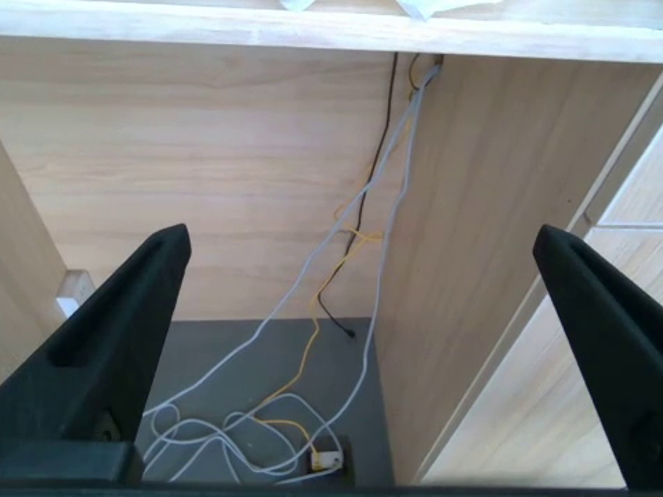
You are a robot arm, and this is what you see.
Is point (2, 71) further back in the scene than point (522, 345)?
Answer: Yes.
what is distance between point (522, 345) and point (386, 187)
Report lengths in m.
Answer: 0.499 m.
How far back from the lens is point (79, 185) (m)?
Answer: 0.893 m.
What's the distance from my viewpoint to point (471, 396) (m)?
Answer: 0.580 m.
How far is point (337, 323) from where the picture was taken (m)?
Answer: 1.194 m.
From this vantage point, how far off is point (337, 51) (m)?
Answer: 0.740 m.
What is the Euclidean distance between point (79, 185) and point (337, 51) (m)?
Answer: 0.546 m.
